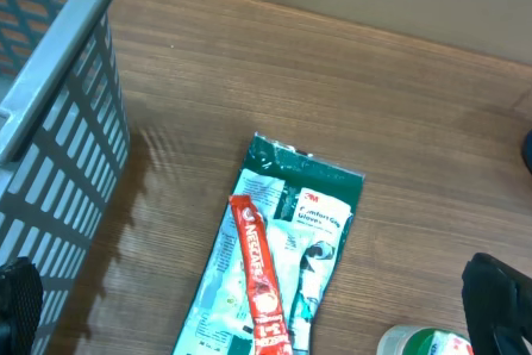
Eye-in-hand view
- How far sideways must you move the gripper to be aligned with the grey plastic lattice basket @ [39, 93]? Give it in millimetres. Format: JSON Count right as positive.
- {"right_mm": -96}
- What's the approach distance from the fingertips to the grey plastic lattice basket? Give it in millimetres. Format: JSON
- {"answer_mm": 88}
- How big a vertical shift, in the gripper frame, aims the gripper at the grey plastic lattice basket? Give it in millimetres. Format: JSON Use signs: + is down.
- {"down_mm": -17}
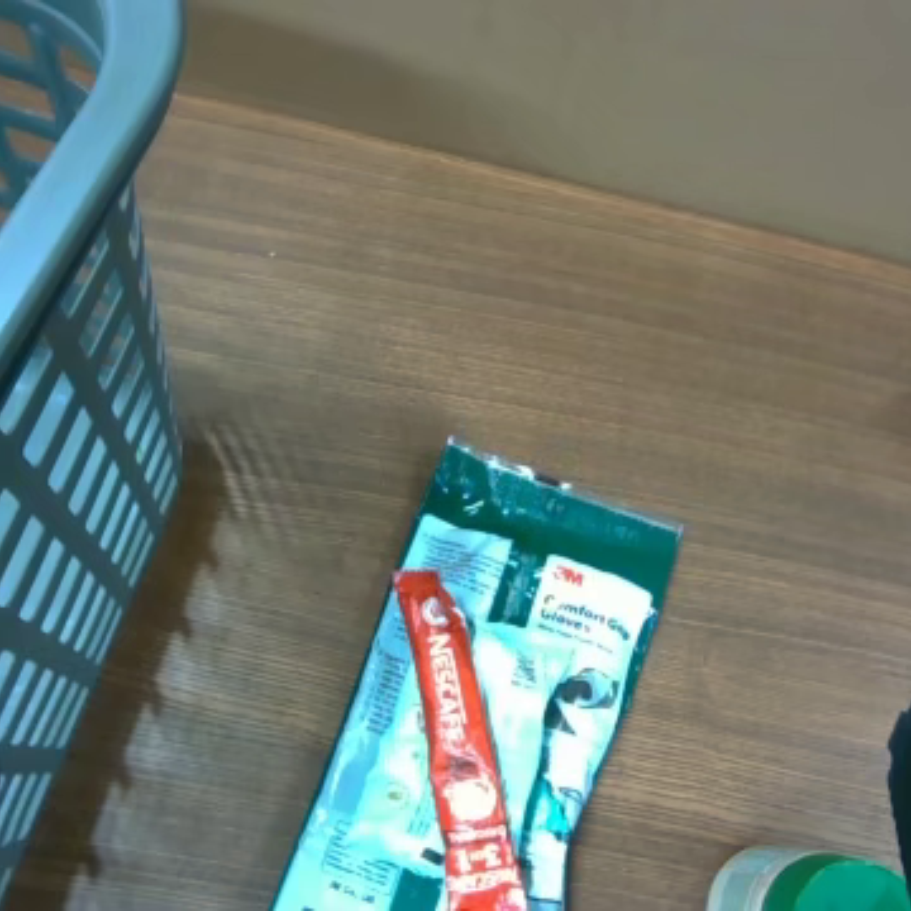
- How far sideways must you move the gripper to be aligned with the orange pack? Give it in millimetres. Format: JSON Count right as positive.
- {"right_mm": 7}
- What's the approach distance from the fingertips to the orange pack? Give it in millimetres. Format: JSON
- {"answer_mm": 165}
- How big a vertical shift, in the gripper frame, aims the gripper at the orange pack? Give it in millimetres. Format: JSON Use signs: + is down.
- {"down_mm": 233}
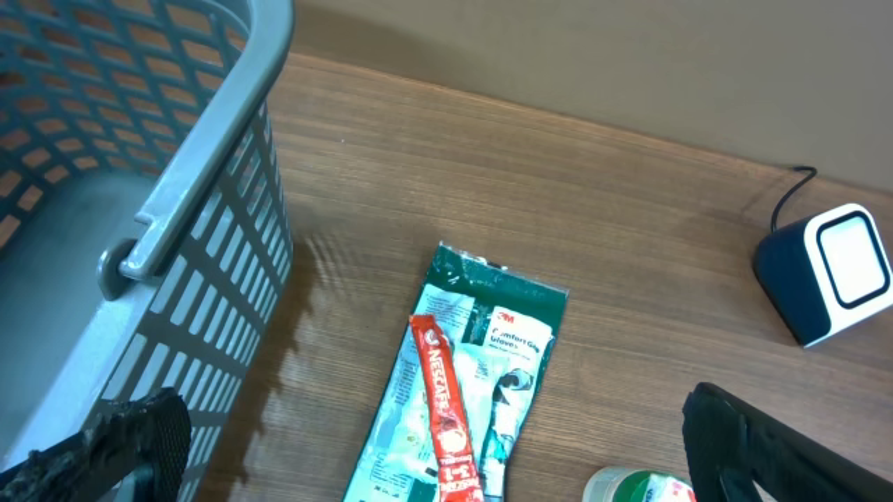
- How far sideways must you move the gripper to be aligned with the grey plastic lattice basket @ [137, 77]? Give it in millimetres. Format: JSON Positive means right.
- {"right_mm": -241}
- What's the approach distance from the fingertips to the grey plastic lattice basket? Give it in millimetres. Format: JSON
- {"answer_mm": 300}
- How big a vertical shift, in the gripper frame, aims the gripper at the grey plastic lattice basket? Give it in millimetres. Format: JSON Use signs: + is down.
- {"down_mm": -41}
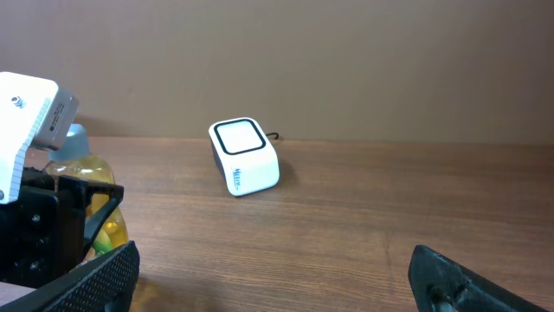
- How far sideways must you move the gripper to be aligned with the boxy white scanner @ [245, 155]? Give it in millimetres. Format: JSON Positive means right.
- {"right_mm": -47}
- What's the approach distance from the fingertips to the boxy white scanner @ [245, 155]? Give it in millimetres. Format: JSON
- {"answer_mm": 329}
